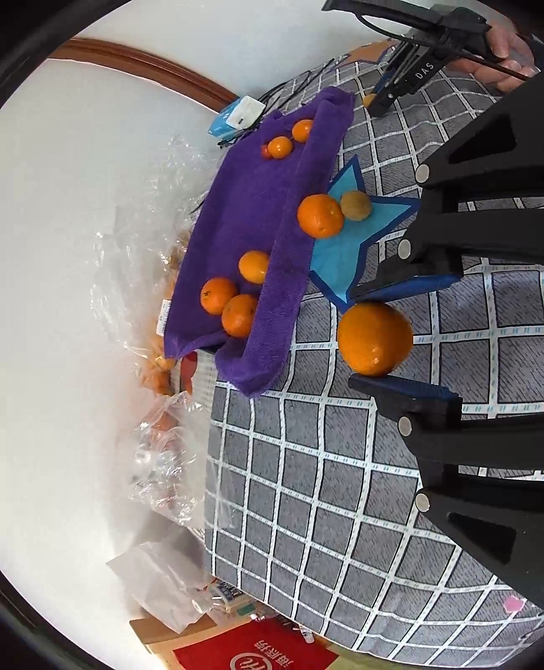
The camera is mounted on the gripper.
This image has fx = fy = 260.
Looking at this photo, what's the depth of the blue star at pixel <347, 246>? Maybe 19.9 cm.
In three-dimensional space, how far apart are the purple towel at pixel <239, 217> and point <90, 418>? roughly 42.3 cm
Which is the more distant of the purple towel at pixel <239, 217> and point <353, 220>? The purple towel at pixel <239, 217> sits farther back.
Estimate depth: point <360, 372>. That's 10.5 cm.
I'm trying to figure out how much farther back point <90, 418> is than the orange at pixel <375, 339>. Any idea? by 24.4 cm
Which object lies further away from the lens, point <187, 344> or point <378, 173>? I think point <187, 344>.
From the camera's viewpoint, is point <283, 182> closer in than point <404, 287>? Nope
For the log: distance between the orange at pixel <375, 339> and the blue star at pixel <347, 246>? Straight line: 12.8 cm.
